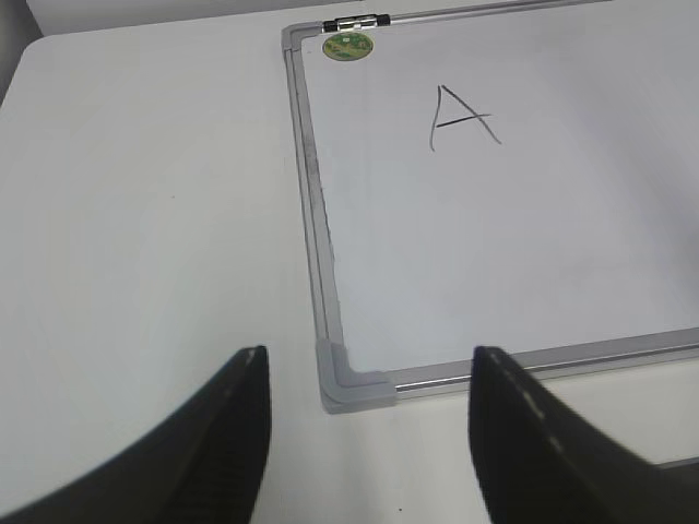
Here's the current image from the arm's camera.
which one is more distant the spot at pixel (512,259) or the spot at pixel (437,145)
Options: the spot at pixel (512,259) | the spot at pixel (437,145)
the spot at pixel (437,145)
What's the depth to the spot at pixel (493,366)?
Options: 2.3 in | 4.1 in
4.1 in
Is the spot at pixel (394,424) or is the spot at pixel (130,280) the farther one from the camera?
Options: the spot at pixel (130,280) | the spot at pixel (394,424)
the spot at pixel (130,280)
Find the distance between the spot at pixel (36,459) and the camera.
Options: 23.9 in | 13.0 in
13.0 in
What's the distance to the spot at pixel (540,330) from the camera position?
Options: 7.9 in | 14.5 in
14.5 in
